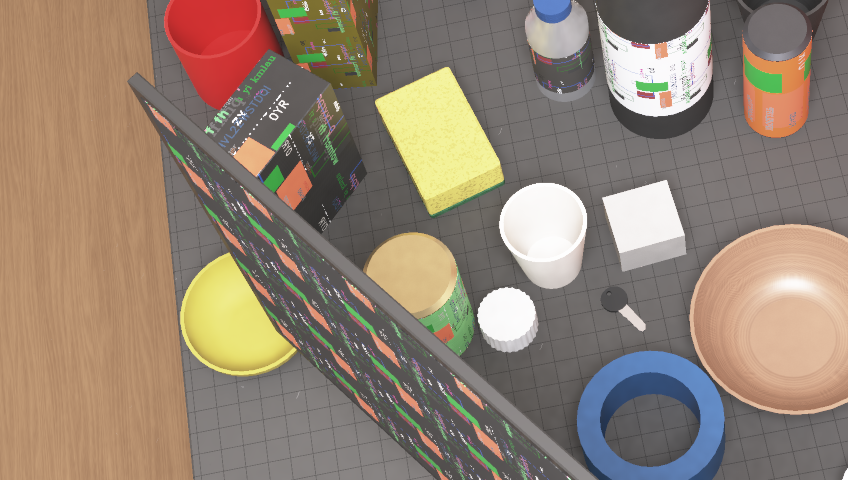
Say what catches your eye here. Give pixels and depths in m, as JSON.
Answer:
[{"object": "block", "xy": [644, 225], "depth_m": 1.531}, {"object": "can", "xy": [776, 69], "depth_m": 1.480}]

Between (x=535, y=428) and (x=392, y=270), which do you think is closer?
(x=535, y=428)

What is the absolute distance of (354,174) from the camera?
5.287ft

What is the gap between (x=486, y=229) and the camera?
5.225 ft

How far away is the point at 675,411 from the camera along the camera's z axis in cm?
149.9

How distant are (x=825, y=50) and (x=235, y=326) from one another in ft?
1.796

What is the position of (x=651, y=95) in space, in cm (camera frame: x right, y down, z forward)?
(18.3, -11.6, 153.6)

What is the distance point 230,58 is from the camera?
1.602 m

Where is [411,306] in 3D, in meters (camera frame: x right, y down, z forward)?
(-0.009, 0.051, 1.452)

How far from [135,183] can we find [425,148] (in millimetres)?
1187

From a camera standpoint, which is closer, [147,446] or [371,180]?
[371,180]

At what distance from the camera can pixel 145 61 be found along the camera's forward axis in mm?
2790

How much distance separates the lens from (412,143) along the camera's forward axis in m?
1.595

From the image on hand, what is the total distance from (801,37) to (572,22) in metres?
0.188

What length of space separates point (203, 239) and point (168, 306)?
3.281ft

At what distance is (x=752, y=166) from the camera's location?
62.15 inches

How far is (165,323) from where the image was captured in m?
2.604

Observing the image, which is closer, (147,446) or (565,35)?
(565,35)
